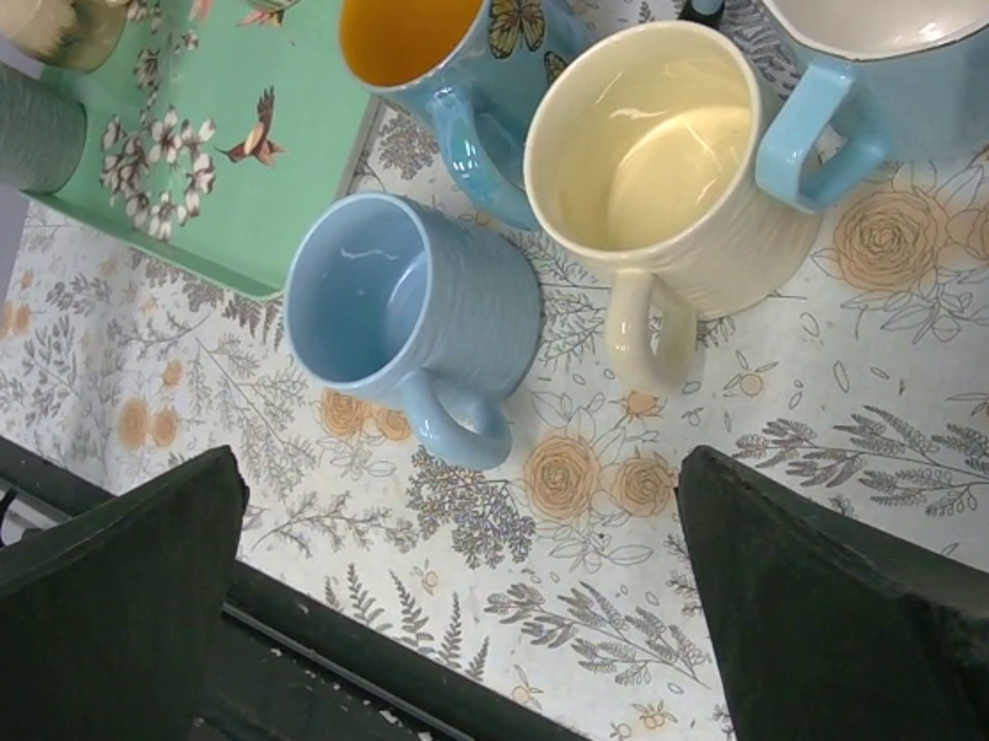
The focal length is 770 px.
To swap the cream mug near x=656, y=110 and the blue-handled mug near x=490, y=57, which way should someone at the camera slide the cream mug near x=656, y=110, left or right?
left
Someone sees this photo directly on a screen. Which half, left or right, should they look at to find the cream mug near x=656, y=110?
right
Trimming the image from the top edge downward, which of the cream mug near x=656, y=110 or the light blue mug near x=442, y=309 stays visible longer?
the light blue mug
